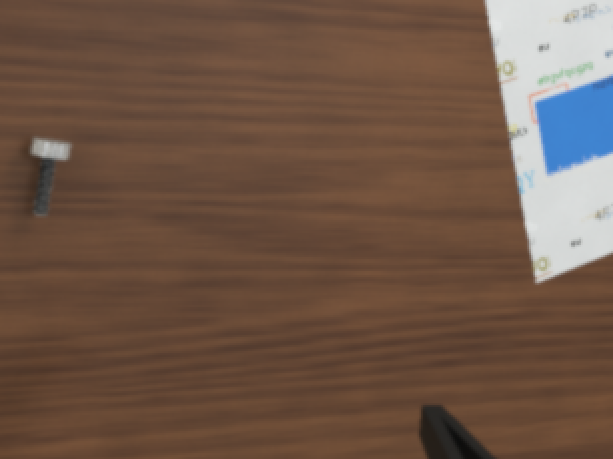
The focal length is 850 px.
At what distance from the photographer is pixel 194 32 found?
21.7 centimetres

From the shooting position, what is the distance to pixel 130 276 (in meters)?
0.223

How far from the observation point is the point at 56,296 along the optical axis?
8.52 inches

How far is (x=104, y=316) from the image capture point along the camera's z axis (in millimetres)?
223

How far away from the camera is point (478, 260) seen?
0.877 feet

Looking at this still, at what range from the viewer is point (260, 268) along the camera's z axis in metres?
0.238

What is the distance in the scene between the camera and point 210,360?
238mm

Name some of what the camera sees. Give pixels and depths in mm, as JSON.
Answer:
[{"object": "bolt", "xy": [46, 168], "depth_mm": 202}]
